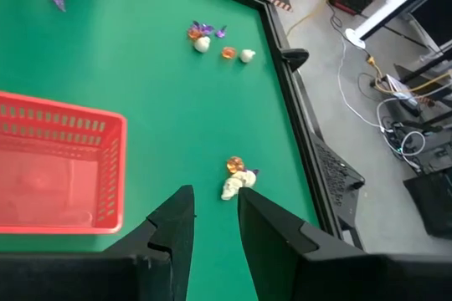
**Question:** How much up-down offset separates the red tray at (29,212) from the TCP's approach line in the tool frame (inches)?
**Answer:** 3.3 inches down

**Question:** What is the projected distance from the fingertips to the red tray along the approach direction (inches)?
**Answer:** approximately 4.5 inches

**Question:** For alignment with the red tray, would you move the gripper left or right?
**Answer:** left

